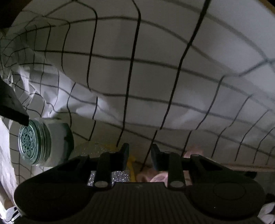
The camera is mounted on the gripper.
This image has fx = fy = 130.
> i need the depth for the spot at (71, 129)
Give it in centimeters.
I'd estimate 19.4 centimeters.
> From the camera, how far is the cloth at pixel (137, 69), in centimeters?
Somewhere near 11.5 centimeters.
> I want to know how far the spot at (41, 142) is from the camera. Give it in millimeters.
126 millimeters or so.
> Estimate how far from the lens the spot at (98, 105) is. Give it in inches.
6.1 inches.
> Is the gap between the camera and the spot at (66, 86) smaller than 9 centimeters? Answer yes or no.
no
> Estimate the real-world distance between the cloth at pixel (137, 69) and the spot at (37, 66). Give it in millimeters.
Just about 205 millimeters.
